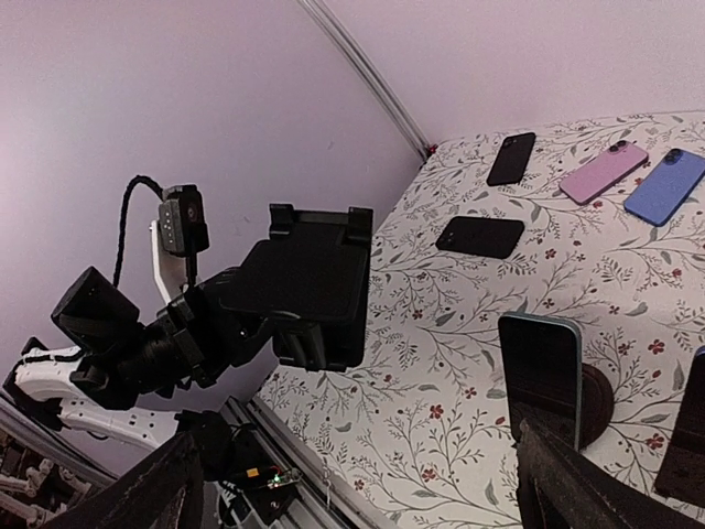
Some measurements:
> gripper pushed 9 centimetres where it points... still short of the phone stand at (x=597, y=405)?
Yes
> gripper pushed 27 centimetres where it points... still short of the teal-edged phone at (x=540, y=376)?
No
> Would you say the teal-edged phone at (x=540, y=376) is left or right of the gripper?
right
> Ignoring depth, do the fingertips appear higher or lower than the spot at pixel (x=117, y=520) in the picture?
Higher
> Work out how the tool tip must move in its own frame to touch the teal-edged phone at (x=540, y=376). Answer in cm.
14.6 right, 10.5 down and 13.6 forward
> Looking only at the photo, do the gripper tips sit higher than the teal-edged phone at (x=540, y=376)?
No
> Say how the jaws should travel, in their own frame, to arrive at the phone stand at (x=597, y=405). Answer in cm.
22.6 right, 15.2 down and 13.5 forward
